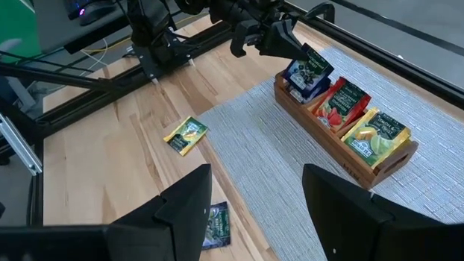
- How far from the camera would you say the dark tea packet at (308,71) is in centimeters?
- about 41.1 cm
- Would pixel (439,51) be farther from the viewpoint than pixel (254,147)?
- yes
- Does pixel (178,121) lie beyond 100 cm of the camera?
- no
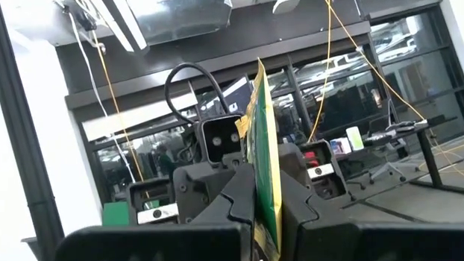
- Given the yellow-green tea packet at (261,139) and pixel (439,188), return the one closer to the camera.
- the yellow-green tea packet at (261,139)
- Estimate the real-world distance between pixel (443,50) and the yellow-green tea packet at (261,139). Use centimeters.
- about 561.9 cm
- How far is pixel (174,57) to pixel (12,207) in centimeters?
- about 248.5 cm
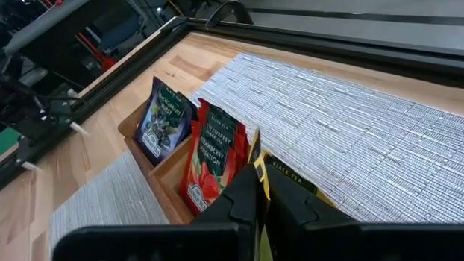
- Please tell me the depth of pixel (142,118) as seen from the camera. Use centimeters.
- about 25.9 cm
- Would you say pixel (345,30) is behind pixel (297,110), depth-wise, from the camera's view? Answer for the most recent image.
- yes
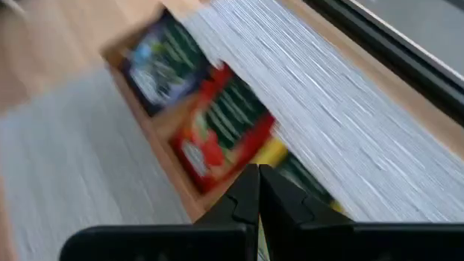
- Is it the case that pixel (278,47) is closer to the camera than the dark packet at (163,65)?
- no
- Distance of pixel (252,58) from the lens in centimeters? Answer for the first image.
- about 59.9 cm
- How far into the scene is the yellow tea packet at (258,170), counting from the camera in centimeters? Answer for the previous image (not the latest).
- about 9.6 cm
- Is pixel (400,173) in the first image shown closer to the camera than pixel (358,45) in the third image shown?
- no
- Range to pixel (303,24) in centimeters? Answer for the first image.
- about 63.5 cm
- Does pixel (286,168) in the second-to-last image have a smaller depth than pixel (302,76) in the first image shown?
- yes
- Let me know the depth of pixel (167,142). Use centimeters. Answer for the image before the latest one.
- about 23.0 cm
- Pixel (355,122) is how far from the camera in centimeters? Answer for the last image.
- about 21.9 cm
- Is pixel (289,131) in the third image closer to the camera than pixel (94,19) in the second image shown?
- yes
